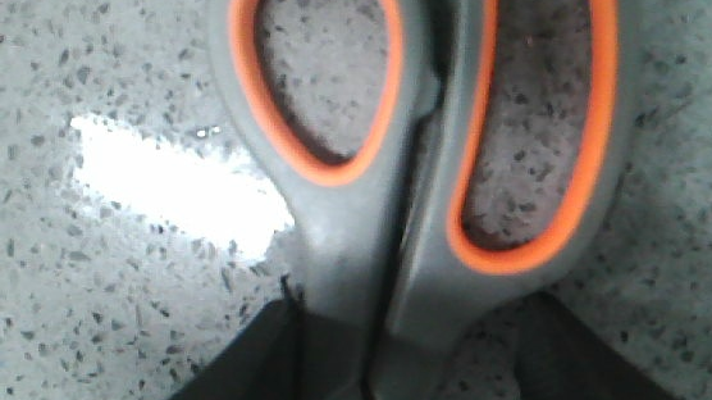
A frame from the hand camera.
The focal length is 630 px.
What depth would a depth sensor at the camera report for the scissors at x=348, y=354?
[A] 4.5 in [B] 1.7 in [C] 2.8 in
[A]
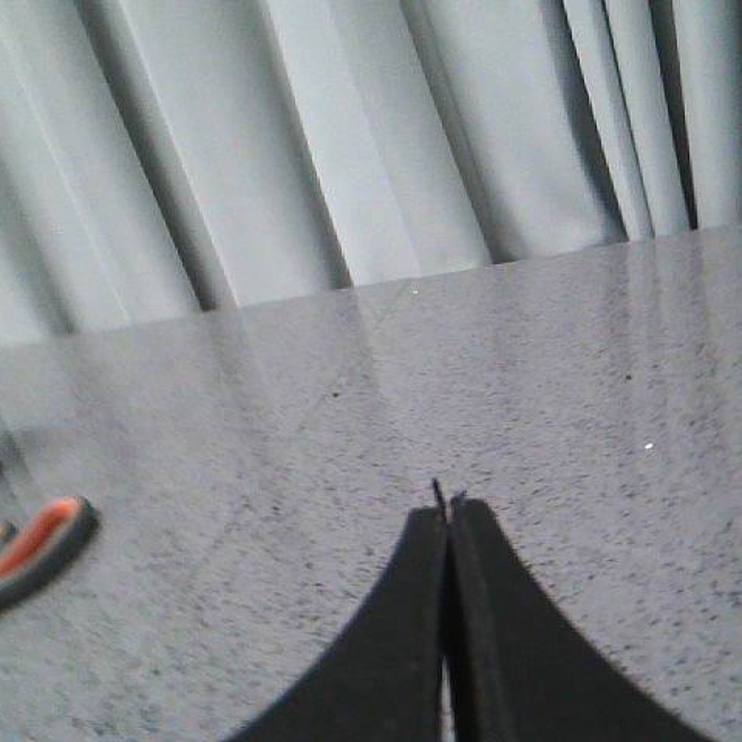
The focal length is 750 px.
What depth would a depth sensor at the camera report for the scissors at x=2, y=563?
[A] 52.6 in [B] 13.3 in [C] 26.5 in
[B]
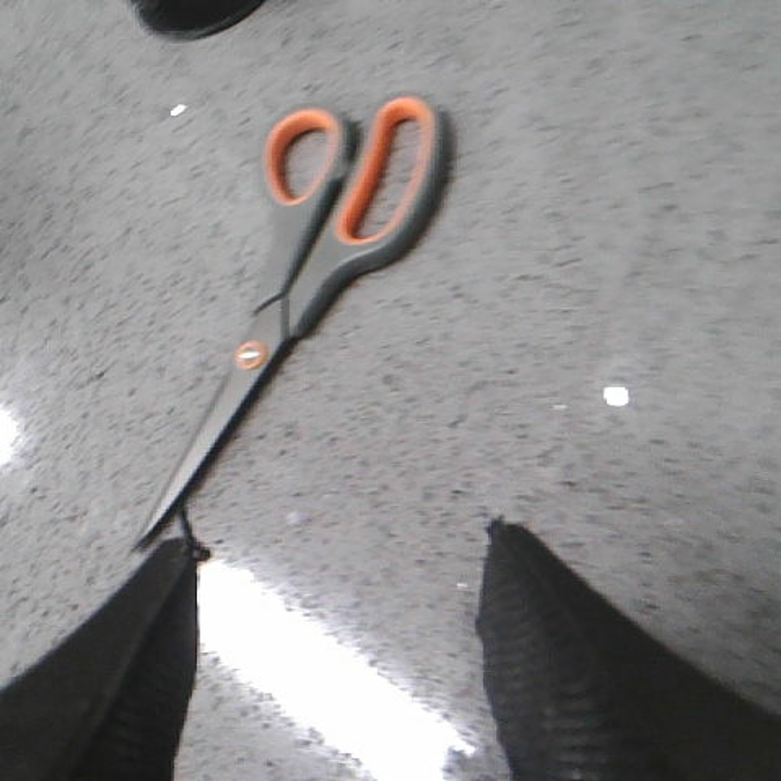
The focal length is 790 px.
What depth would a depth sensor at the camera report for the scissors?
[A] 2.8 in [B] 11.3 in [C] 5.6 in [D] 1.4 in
[B]
